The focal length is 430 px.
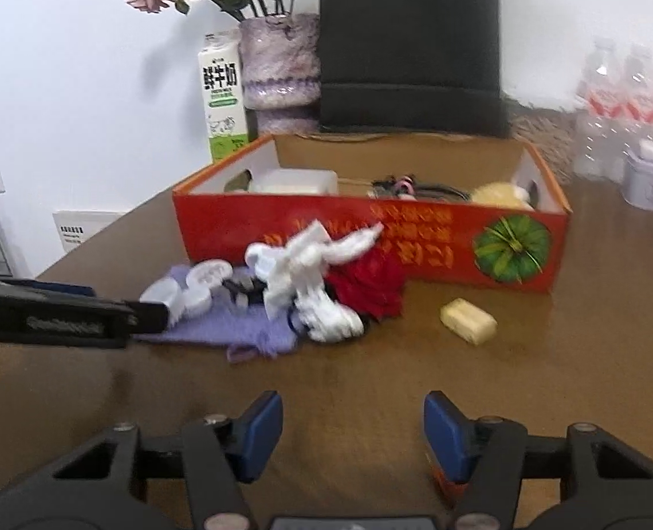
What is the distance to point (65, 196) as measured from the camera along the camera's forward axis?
1.069 metres

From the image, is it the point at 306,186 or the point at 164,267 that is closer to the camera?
the point at 164,267

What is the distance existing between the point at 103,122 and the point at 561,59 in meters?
0.953

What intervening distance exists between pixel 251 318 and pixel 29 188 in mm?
1276

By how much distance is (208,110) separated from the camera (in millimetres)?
655

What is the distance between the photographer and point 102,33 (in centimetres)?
77.0

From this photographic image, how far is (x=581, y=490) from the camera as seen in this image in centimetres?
5.6

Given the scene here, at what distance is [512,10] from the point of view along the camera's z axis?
497mm

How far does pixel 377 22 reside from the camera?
494 millimetres

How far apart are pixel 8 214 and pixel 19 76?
563 mm

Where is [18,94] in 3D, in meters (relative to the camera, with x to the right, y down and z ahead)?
(-0.922, -0.526, 0.950)

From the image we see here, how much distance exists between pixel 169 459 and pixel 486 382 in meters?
0.194

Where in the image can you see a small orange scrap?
[449, 485]

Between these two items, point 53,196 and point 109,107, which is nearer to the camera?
point 109,107

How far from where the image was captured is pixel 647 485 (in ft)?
0.165

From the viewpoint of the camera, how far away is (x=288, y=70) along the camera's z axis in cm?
56.4

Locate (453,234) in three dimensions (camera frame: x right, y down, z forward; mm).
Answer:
(90, -22, 295)

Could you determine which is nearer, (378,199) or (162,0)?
(378,199)
